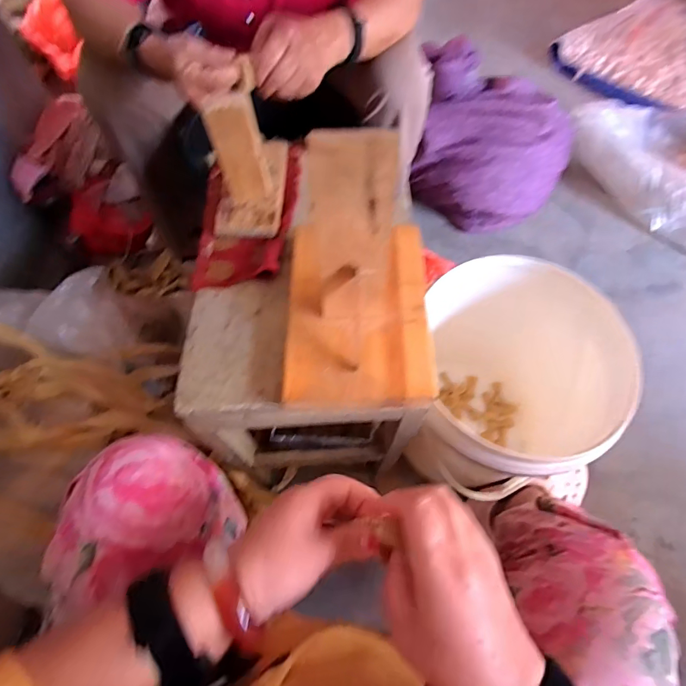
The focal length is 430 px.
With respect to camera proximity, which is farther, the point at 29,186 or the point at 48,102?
the point at 48,102

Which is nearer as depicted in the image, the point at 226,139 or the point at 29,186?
the point at 226,139

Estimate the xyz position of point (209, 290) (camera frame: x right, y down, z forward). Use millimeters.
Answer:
(-148, -59, 473)

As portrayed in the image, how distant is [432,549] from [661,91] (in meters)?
1.550

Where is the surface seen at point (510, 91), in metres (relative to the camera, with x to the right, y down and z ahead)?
(0.397, -0.598, 1.013)

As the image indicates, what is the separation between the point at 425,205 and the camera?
41.53 inches

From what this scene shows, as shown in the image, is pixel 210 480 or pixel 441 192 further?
pixel 441 192

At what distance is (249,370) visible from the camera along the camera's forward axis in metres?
0.429

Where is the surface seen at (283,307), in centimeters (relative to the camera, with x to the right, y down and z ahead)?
(-6.4, -3.8, 45.9)

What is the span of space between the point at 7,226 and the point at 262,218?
2.513ft

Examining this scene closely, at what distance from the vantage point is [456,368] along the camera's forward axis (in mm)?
998

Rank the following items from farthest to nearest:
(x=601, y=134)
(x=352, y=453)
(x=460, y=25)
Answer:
(x=460, y=25), (x=601, y=134), (x=352, y=453)

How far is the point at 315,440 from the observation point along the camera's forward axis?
25.73 inches

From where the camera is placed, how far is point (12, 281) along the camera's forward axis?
0.937 metres

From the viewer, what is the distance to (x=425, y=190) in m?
1.023

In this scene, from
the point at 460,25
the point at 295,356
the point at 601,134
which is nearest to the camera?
the point at 295,356

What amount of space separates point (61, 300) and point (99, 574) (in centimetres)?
42.6

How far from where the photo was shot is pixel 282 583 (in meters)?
0.274

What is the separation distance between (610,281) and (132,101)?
1074 mm

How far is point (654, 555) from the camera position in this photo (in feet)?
2.522

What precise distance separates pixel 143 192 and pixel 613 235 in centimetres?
115.9

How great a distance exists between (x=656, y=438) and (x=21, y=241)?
141.4cm

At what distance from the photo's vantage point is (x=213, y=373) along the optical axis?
42.6 cm
